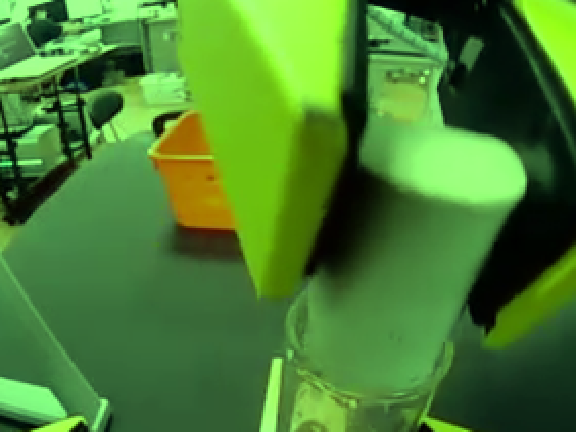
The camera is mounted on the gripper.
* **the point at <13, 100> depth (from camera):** 2.343 metres
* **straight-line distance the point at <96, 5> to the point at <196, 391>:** 5.632 metres
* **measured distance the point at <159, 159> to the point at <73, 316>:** 0.166 metres
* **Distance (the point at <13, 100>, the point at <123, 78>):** 2.415 metres
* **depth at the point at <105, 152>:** 0.654 metres
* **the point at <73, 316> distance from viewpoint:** 0.336 metres
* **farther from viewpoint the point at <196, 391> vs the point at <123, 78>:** the point at <123, 78>
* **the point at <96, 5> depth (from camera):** 4.640 metres
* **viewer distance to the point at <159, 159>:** 0.403 metres
